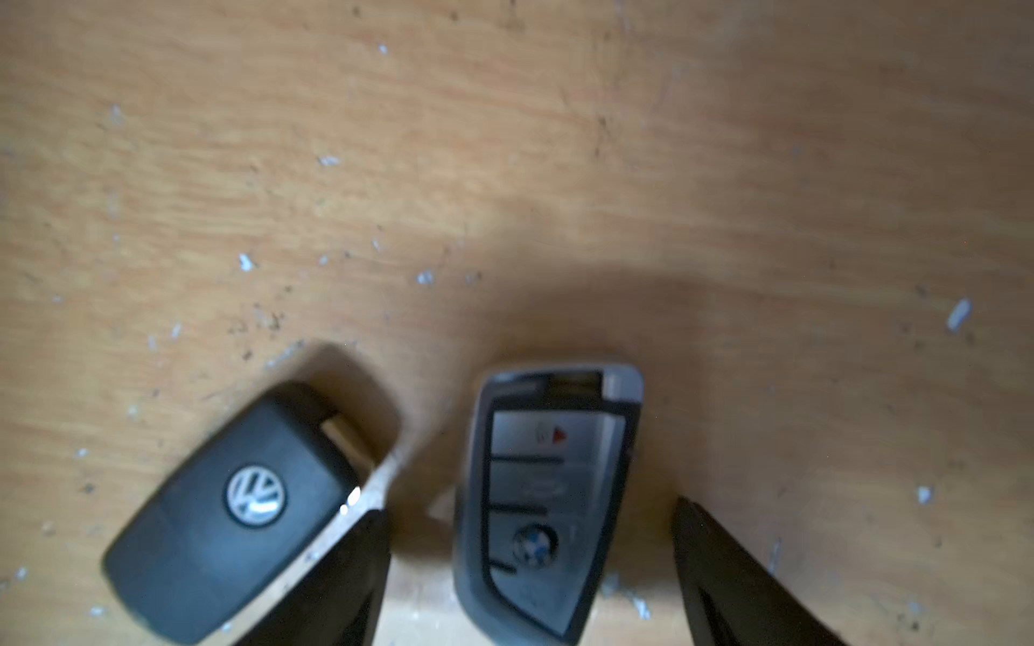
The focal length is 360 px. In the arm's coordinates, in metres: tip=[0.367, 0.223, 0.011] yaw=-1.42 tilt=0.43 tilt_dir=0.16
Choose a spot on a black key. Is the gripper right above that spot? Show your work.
Black key: pixel (235, 515)
Where the gripper would land: (525, 525)
Error right in the picture ≈ -0.065 m
Error up in the picture ≈ 0.010 m
Picture right, in the arm's axes = (cos(yaw), sin(yaw)) = (cos(-1.42), sin(-1.42)) = (0.150, -0.989)
Picture up, in the arm's axes = (-sin(yaw), cos(yaw)) = (0.989, 0.150)
Move = error right × picture right + error up × picture up = -0.065 × (0.150, -0.989) + 0.010 × (0.989, 0.150) = (0.000, 0.066) m
Target = tip + move = (0.367, 0.223) + (0.000, 0.066) = (0.367, 0.289) m
Distance to move = √(0.000² + 0.066²) = 0.066 m
Lined up (within 0.02 m)? 0.066 ≥ 0.02, so no
